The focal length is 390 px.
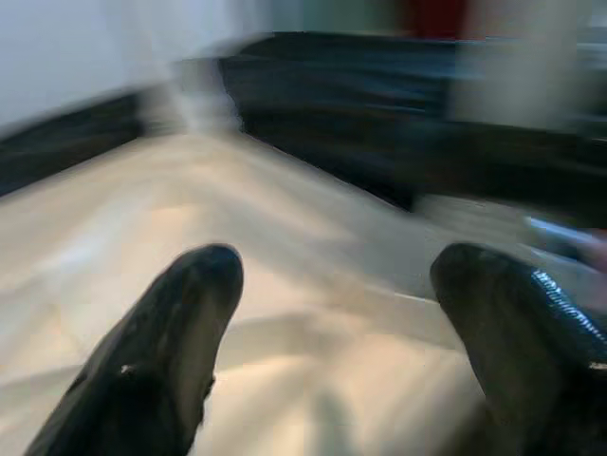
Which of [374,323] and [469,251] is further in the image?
[374,323]

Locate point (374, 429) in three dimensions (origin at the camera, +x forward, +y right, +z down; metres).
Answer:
(0.155, 0.028, 0.081)

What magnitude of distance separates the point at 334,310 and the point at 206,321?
126 millimetres

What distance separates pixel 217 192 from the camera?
30.8 cm

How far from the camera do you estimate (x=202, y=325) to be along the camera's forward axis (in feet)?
0.245

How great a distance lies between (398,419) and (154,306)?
0.423 ft

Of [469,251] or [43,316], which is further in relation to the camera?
[43,316]

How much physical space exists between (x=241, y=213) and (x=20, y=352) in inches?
5.90

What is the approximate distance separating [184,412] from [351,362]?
12.0cm

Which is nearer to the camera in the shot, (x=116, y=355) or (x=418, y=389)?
(x=116, y=355)

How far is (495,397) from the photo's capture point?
7.5 centimetres

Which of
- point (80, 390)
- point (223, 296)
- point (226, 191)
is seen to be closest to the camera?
point (80, 390)

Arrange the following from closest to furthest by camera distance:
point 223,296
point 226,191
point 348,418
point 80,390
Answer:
1. point 80,390
2. point 223,296
3. point 348,418
4. point 226,191

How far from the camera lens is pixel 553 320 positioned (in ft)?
0.206

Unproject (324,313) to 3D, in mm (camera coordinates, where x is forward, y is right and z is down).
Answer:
(195, 10, 43)

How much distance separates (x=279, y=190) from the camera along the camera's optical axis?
0.979 feet

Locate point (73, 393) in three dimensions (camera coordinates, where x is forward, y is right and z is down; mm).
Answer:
(59, -36, 25)

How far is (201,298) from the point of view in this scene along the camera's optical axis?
75 mm

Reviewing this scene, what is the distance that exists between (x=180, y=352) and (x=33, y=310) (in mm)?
200

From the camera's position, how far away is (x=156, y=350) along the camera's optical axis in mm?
61

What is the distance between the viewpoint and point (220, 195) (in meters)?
0.305

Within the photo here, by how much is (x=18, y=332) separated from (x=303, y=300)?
0.152m

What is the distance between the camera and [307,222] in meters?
0.263
